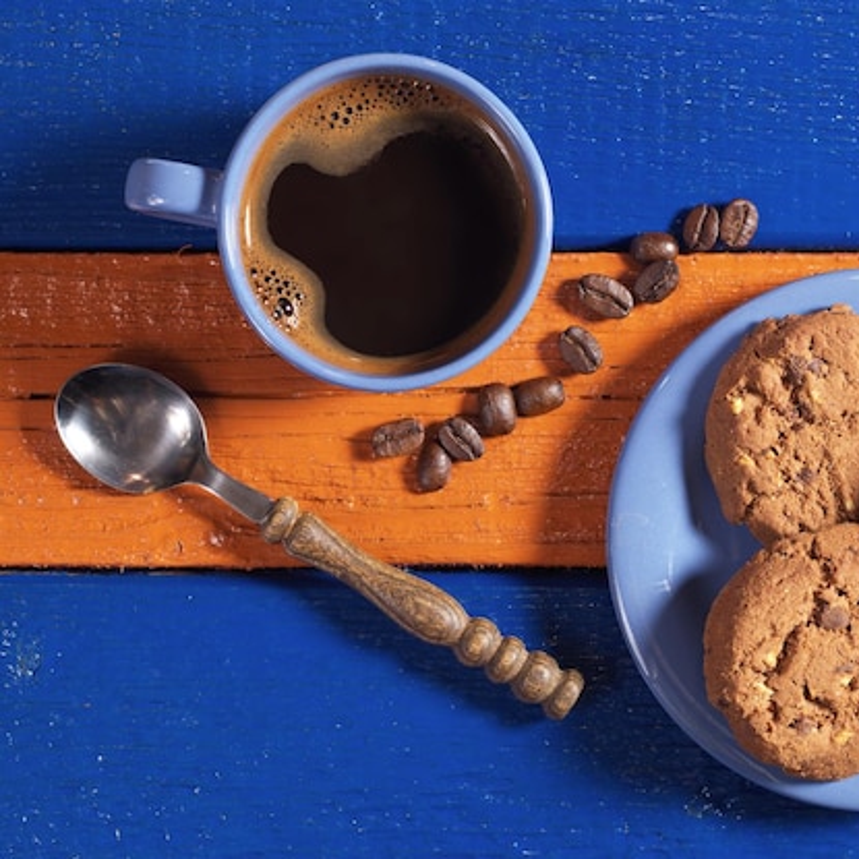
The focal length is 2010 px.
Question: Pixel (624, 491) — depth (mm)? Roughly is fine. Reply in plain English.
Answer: The photo places pixel (624, 491) at a depth of 523 mm.

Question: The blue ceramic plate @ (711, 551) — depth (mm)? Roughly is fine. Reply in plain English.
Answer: The photo places the blue ceramic plate @ (711, 551) at a depth of 529 mm.

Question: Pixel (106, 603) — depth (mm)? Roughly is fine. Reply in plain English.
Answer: The photo places pixel (106, 603) at a depth of 554 mm.

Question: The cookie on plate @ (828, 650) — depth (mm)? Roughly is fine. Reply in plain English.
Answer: The photo places the cookie on plate @ (828, 650) at a depth of 506 mm.

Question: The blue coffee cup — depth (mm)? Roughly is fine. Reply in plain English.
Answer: The photo places the blue coffee cup at a depth of 510 mm.

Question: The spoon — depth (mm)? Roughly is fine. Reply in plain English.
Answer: The photo places the spoon at a depth of 540 mm.

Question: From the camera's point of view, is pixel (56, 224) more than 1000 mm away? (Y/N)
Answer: N

